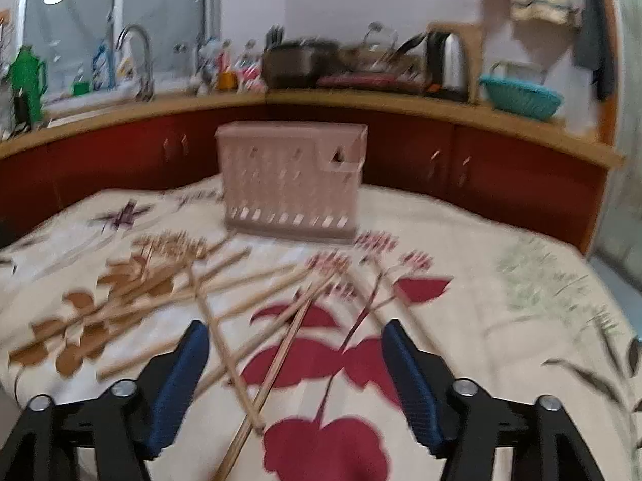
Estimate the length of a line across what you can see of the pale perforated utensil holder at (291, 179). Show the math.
True size: about 17.9 cm
Edges: (223, 178), (360, 182)
Apparent size = sqrt((360 - 223)^2 + (182 - 178)^2) = 137 px
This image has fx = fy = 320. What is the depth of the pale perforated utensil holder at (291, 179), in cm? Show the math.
Distance = focal length * true size / apparent size = 320 * 17.9 / 137 = 41.8 cm
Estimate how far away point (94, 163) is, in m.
0.768
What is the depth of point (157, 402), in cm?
7.0
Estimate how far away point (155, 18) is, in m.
1.232
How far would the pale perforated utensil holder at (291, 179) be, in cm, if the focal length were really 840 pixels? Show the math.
Distance = focal length * true size / apparent size = 840 * 17.9 / 137 = 109.8 cm
